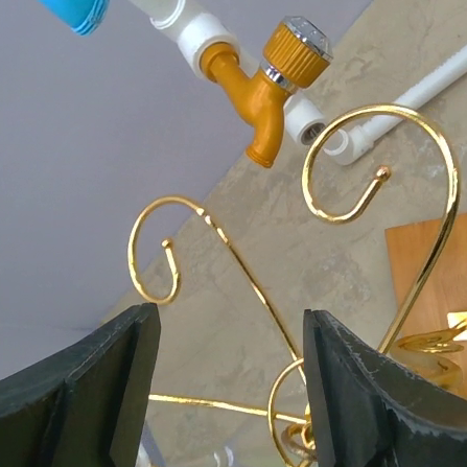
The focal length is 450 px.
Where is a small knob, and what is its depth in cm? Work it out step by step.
Pixel: (296, 49)
Edges: (275, 30), (322, 72)
Apparent size = sqrt((322 - 275)^2 + (72 - 30)^2) = 63 px
Real size ≈ 3.7 cm
Distance = focal length * real size / apparent size = 450 * 3.7 / 63 = 26.4 cm
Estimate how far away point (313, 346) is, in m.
0.11
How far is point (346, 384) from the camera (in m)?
0.08
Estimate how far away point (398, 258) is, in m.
0.47
